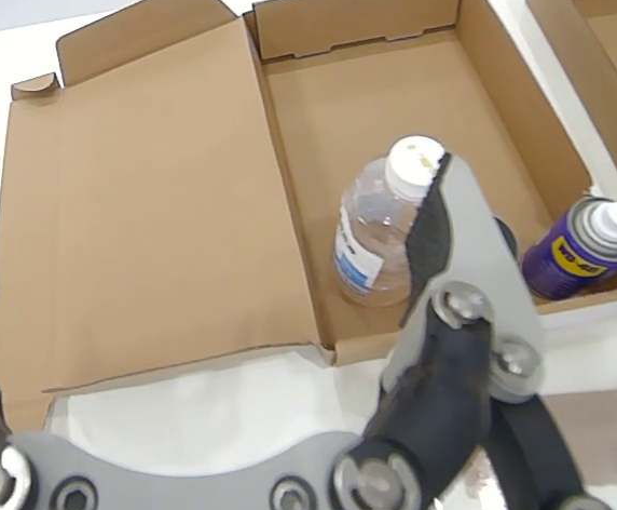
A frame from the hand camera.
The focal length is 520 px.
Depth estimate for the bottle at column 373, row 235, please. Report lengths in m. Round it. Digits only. 0.33
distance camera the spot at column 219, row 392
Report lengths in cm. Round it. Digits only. 42
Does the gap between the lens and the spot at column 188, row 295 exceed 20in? no
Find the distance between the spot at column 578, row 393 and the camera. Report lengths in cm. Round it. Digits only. 42
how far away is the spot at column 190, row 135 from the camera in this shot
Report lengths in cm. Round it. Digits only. 43
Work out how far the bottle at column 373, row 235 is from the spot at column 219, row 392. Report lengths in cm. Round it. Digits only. 18
